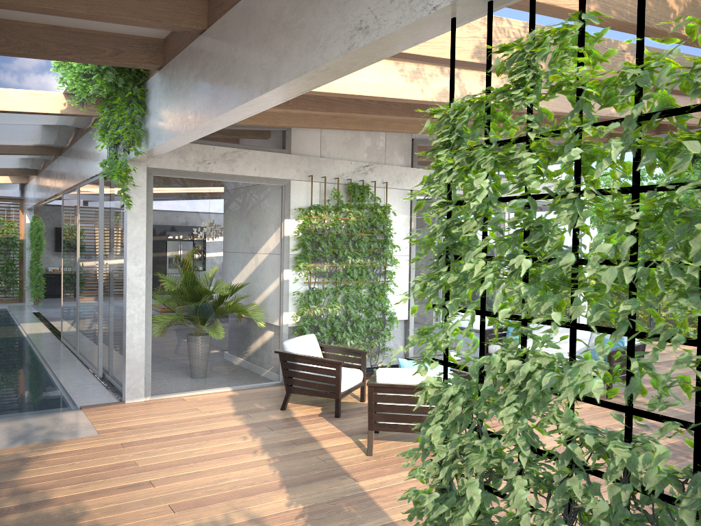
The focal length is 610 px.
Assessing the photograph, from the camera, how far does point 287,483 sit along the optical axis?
180 inches

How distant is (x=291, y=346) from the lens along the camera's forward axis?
262 inches

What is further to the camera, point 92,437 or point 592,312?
point 92,437

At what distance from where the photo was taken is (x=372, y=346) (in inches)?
336

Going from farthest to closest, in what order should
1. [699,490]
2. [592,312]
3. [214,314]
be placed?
[214,314] → [592,312] → [699,490]

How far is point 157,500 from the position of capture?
4.24 metres

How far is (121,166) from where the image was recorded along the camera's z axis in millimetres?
6363

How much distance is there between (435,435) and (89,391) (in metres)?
6.24

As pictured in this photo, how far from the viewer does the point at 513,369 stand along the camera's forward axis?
206 cm

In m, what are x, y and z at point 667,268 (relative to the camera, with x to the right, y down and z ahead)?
(0.85, 0.01, 1.63)

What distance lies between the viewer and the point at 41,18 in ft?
16.2

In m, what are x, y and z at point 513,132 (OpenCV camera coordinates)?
(0.63, -0.50, 2.35)

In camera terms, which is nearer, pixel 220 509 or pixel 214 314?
pixel 220 509

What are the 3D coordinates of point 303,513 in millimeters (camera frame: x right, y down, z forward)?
(-315, 1679, 4074)

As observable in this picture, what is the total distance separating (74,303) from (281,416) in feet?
17.2

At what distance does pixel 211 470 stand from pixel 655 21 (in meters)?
4.57

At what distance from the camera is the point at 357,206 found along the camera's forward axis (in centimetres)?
820

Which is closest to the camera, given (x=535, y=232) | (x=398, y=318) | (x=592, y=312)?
(x=592, y=312)

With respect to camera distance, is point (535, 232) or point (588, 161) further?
point (535, 232)

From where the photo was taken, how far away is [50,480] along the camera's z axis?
4.55 metres

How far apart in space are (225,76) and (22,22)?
6.82ft

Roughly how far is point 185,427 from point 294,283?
2.57 metres

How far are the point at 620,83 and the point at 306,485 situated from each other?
3670 millimetres
